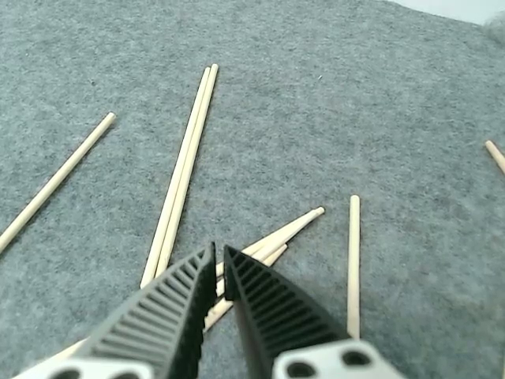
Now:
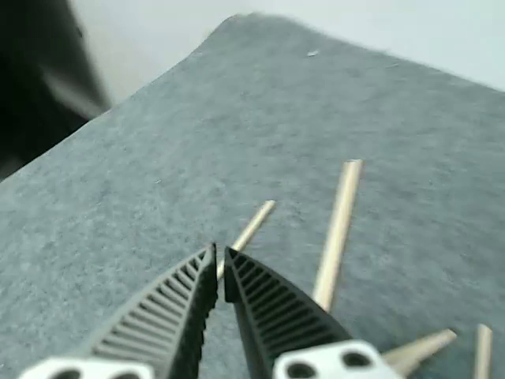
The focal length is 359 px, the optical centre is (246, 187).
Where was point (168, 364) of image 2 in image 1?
on the gripper
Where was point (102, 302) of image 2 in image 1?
out of view
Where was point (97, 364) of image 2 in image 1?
on the gripper
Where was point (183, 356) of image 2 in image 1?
on the gripper
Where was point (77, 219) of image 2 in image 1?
out of view
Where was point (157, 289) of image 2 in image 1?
on the gripper
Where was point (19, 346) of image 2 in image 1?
out of view
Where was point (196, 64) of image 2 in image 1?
out of view
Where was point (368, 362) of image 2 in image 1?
on the gripper
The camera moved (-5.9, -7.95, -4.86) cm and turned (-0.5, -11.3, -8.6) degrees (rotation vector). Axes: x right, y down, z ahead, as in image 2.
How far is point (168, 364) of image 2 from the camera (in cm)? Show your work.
Match in image 1: it moves with the camera, so can't triangulate
Estimated depth ~ 7.7 cm
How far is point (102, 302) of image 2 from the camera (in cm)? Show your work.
Match in image 1: out of view, so can't triangulate
Estimated depth ~ 28.7 cm
